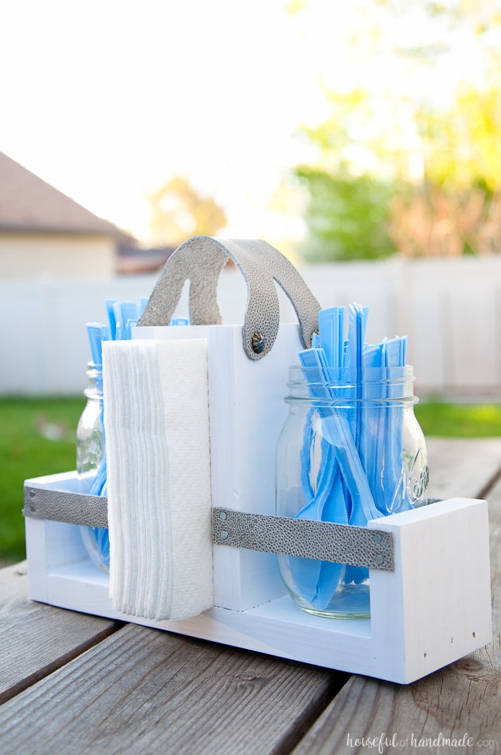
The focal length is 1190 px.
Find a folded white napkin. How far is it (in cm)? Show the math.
Location: (159, 477)
Edges: (152, 341), (164, 617)
Apparent size = √((164 - 152)² + (617 - 341)²) = 276 px
True size ≈ 15.5 cm
Depth = focal length · true size / apparent size = 1190 · 15.5 / 276 = 66.8 cm
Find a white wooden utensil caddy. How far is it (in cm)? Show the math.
Location: (250, 579)
Edges: (28, 481), (488, 624)
Apparent size = √((488 - 28)² + (624 - 481)²) = 482 px
True size ≈ 27.2 cm
Depth = focal length · true size / apparent size = 1190 · 27.2 / 482 = 67.2 cm
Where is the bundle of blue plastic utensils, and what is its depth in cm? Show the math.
Location: (350, 438)
Edges: (325, 605), (361, 306)
Apparent size = √((361 - 325)² + (605 - 306)²) = 301 px
True size ≈ 16.3 cm
Depth = focal length · true size / apparent size = 1190 · 16.3 / 301 = 64.4 cm
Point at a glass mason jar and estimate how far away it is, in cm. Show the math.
Location: (346, 470)
Edges: (320, 615), (366, 368)
Apparent size = √((366 - 320)² + (615 - 368)²) = 251 px
True size ≈ 13.6 cm
Depth = focal length · true size / apparent size = 1190 · 13.6 / 251 = 64.5 cm
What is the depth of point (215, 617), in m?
0.677
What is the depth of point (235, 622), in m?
0.669
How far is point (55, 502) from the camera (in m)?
0.751
